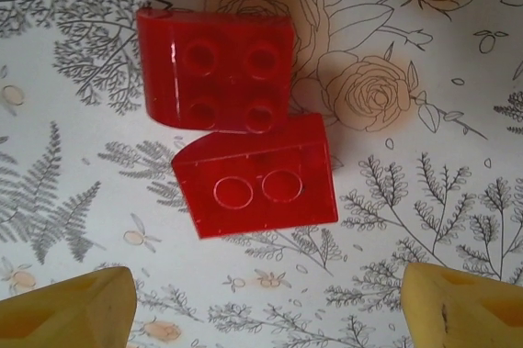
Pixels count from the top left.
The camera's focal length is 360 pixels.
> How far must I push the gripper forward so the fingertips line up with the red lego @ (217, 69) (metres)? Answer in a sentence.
The red lego @ (217, 69) lies ahead of the gripper tips, along the gripper axis, by 0.03 m.
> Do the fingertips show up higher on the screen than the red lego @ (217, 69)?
No.
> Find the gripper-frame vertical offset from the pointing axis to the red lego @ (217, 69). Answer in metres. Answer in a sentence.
The TCP, moving up or down in the tool frame to center on the red lego @ (217, 69), needs to go 0.05 m up.
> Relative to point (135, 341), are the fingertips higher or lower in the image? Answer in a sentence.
The fingertips are higher in the image.
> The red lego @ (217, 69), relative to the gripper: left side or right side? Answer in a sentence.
Relative to the gripper, the red lego @ (217, 69) is on the left.
